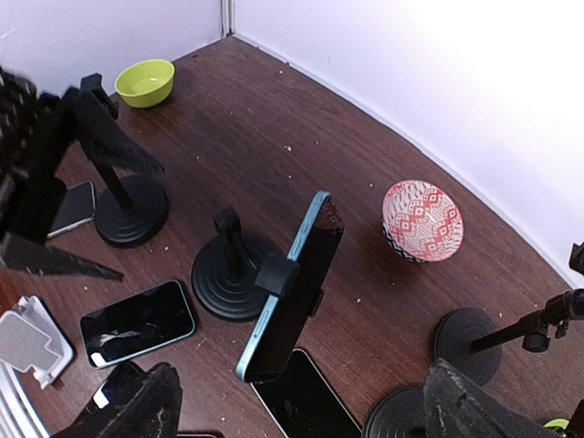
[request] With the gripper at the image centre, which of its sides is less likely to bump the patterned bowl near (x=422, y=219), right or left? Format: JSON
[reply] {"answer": "left"}
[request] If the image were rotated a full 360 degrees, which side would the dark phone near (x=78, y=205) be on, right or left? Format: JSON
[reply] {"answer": "left"}
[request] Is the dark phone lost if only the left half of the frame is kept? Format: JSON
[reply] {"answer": "no"}
